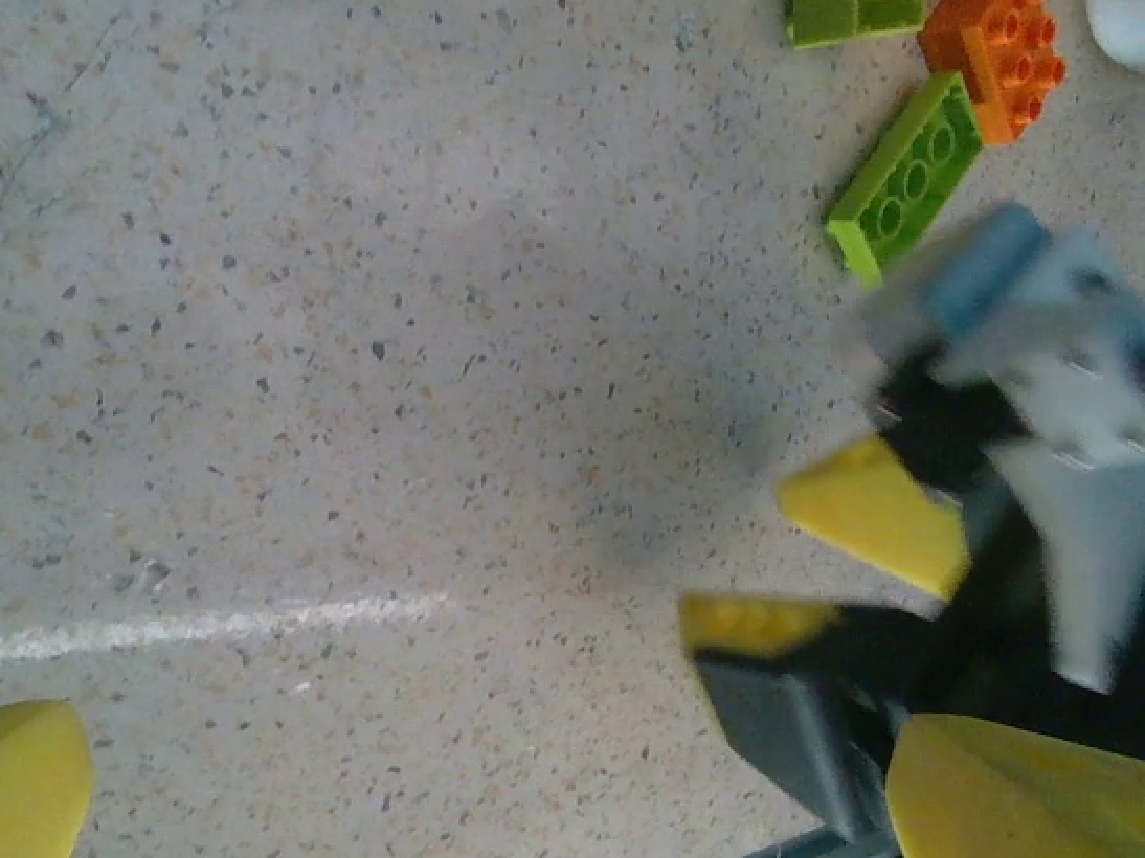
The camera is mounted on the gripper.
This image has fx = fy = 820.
Input: Estimate the actual length of the lime green lego at (928, 149). Answer in centimetres. Return JSON.
Output: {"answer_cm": 6.2}
Input: Checking: how far is the orange lego at (989, 30) from my camera right now, in centimetres? Return JSON.
Output: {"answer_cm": 24.9}
Input: From the camera, how far is the lime green lego at (928, 149), in centimetres? Return JSON.
Output: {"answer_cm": 25.5}
